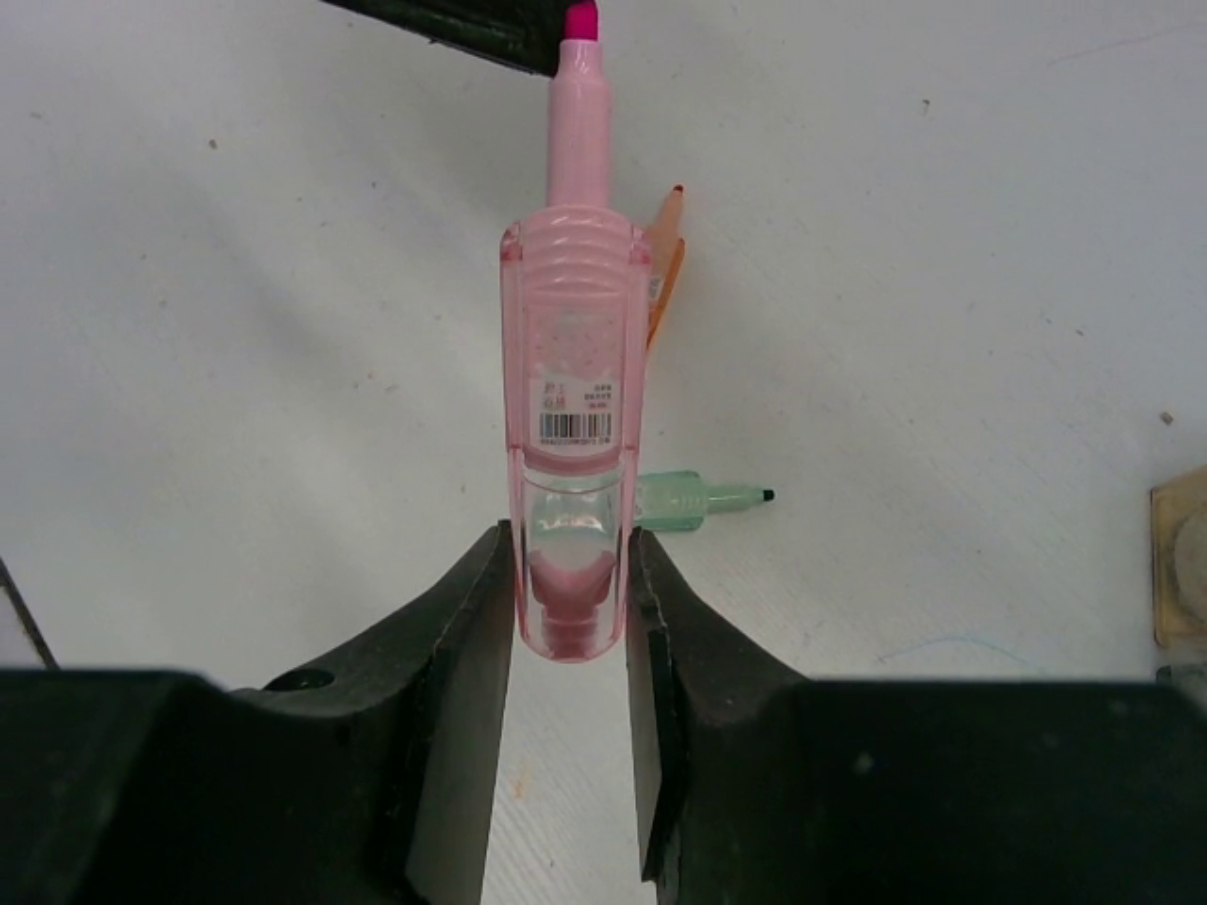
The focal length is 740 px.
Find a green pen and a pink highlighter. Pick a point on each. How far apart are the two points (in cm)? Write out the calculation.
Green pen: at (676, 500), depth ≈ 33.7 cm
Pink highlighter: at (576, 259), depth ≈ 12.5 cm
Offset in the image plane ≈ 6.4 cm
Depth offset = 33.7 − 12.5 = 21.2 cm
Distance = √(offset in the image plane² + depth offset²) = √(6.4² + 21.2²) = 22.1 cm
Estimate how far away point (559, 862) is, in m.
0.308
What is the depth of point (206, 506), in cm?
36.4
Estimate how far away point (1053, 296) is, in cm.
36.7
